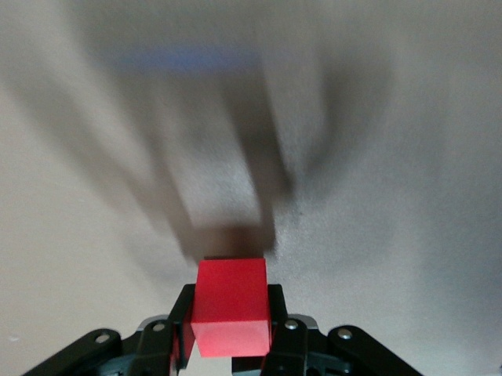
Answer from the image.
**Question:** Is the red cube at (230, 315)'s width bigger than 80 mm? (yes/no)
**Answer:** no

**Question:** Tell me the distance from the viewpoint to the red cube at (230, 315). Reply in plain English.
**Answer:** Along the camera's viewing axis, the red cube at (230, 315) is 0.13 m out.

